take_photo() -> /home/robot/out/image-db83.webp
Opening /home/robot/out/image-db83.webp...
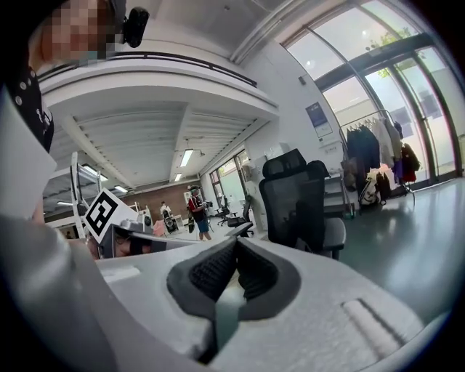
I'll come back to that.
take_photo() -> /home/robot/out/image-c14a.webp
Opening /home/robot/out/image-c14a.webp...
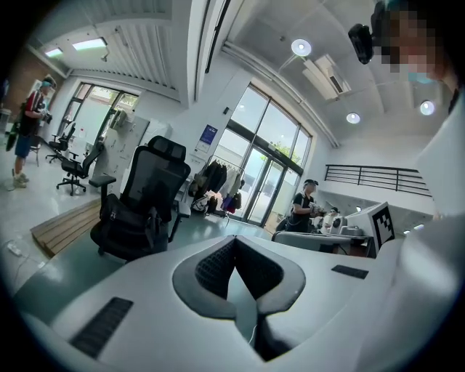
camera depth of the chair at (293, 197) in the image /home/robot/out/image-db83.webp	2.5 feet
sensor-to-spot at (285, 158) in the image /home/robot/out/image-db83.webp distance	2.7 feet
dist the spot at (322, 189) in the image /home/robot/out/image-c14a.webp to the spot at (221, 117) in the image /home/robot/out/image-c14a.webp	17.0 feet
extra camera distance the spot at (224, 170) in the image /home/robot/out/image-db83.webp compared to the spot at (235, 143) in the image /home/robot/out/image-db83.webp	3.3 feet
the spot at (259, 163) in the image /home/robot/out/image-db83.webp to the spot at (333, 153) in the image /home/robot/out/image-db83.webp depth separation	3.3 feet
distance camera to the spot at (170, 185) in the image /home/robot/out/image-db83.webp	15.9 feet
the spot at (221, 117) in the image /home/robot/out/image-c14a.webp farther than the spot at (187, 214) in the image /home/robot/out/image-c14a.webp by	6.8 feet
